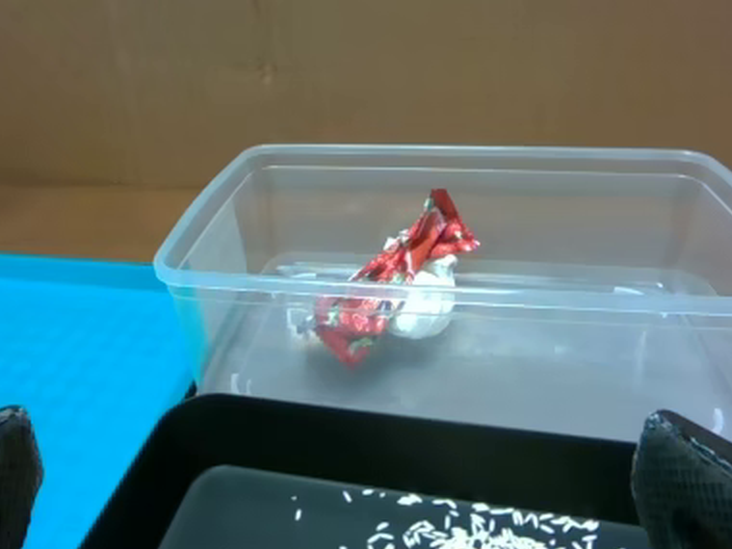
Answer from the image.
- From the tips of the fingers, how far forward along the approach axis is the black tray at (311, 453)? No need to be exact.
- Around 159 millimeters
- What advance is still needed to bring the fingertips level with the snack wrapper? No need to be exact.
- Around 175 millimeters
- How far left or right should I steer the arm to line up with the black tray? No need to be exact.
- Left by 12 millimeters
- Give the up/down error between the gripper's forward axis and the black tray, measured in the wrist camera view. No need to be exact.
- Down by 165 millimeters
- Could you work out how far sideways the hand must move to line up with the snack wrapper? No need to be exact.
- Right by 8 millimeters
